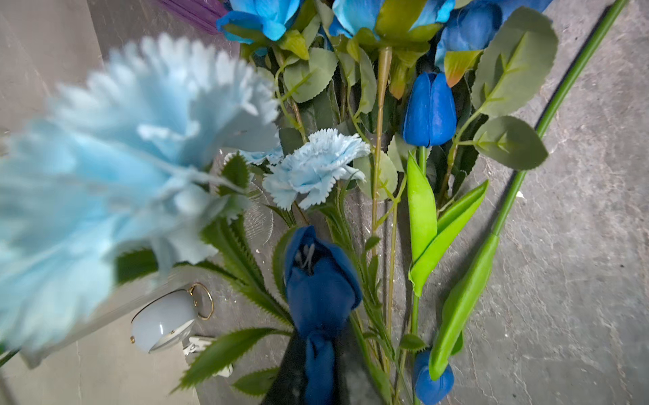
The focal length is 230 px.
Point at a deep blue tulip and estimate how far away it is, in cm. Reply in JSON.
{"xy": [431, 118], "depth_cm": 13.9}
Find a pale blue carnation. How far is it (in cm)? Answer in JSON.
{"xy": [307, 173], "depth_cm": 13.6}
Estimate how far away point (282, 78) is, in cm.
15.9
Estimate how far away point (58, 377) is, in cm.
37.4
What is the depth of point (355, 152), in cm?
13.4
